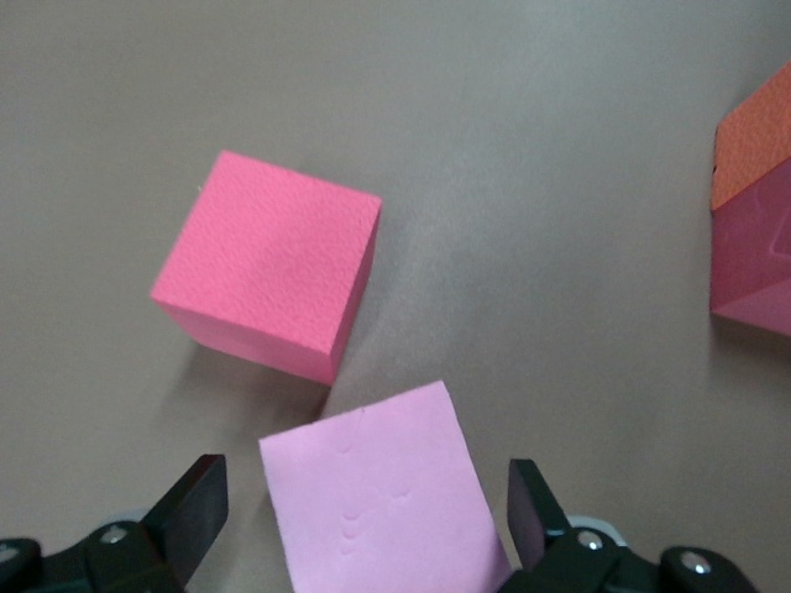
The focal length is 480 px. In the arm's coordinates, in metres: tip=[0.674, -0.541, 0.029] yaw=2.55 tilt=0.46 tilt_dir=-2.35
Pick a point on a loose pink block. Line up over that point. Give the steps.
Loose pink block: at (383, 500)
Where the gripper would land: (369, 483)
Error right in the picture: about 0.003 m
Error up in the picture: about -0.005 m
Picture right, in the arm's axes = (cos(yaw), sin(yaw)) = (cos(2.55), sin(2.55)) = (-0.830, 0.558)
Picture up, in the arm's axes = (-sin(yaw), cos(yaw)) = (-0.558, -0.830)
Move = error right * picture right + error up * picture up = 0.003 * (-0.830, 0.558) + (-0.005) * (-0.558, -0.830) = (0.000, 0.006) m
Goal = tip + move = (0.674, -0.541) + (0.000, 0.006) = (0.674, -0.535) m
Distance to move = sqrt(0.000^2 + 0.006^2) = 0.006 m
Lined up already (within 0.02 m)? 0.006 < 0.02, so yes
